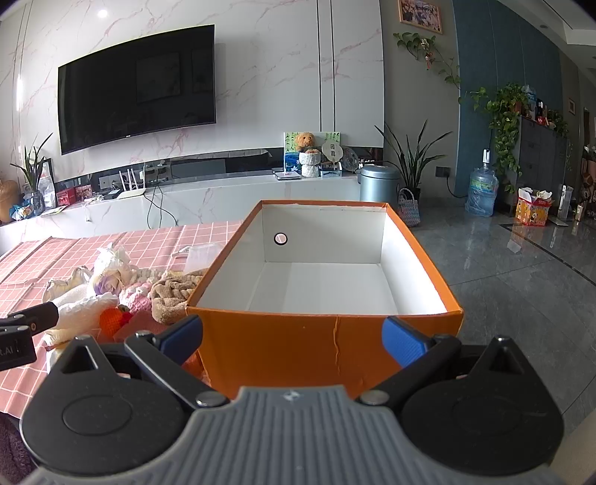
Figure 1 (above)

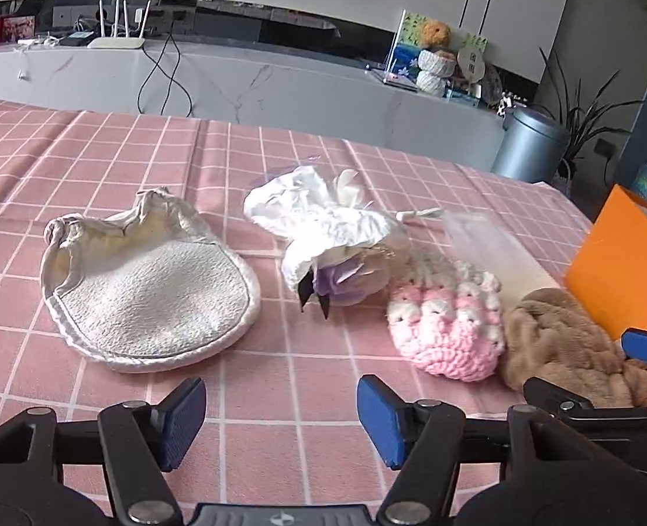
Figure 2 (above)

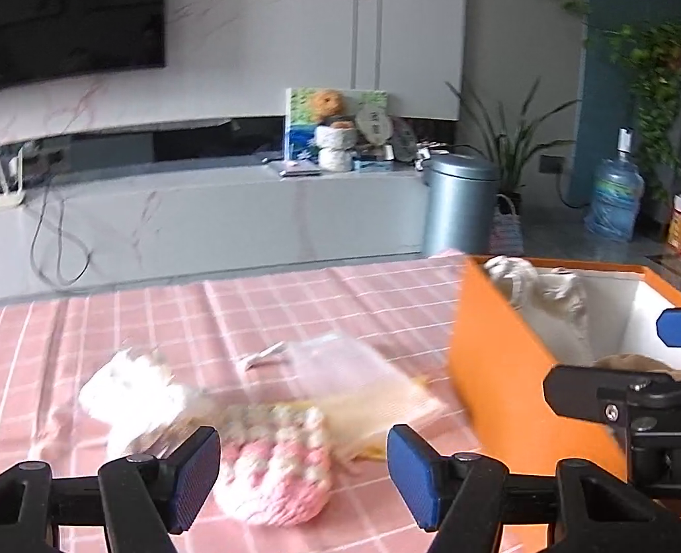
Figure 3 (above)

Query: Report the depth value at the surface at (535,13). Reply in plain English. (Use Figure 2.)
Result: 151cm, roughly.
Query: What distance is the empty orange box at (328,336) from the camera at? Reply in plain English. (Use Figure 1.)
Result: The camera is 19cm from the empty orange box at (328,336).
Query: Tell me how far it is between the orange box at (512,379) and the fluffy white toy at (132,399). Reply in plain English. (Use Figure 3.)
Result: About 26cm, straight-line.
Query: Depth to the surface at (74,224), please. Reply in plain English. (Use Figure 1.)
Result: Estimated at 145cm.
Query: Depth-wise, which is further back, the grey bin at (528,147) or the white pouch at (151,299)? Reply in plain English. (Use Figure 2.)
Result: The grey bin, I'd say.
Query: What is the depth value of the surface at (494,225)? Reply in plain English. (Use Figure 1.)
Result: It's 182cm away.
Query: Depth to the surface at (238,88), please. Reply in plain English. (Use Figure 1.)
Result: Estimated at 156cm.
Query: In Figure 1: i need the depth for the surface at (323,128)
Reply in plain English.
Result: About 176cm.
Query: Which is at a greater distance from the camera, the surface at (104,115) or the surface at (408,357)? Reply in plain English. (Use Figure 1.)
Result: The surface at (104,115), I'd say.
